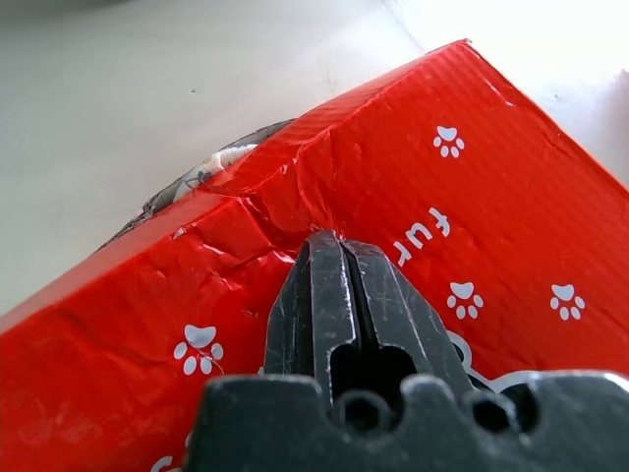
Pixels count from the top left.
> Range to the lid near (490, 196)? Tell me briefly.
The camera is separated from the lid near (490, 196) by 127 mm.
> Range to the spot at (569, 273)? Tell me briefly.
The camera is separated from the spot at (569, 273) by 124 mm.
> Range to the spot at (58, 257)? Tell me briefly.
The camera is separated from the spot at (58, 257) by 152 mm.
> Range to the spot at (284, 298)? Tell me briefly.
The camera is separated from the spot at (284, 298) by 82 mm.
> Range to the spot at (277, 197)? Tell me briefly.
The camera is separated from the spot at (277, 197) by 110 mm.
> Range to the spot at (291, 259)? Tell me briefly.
The camera is separated from the spot at (291, 259) by 108 mm.
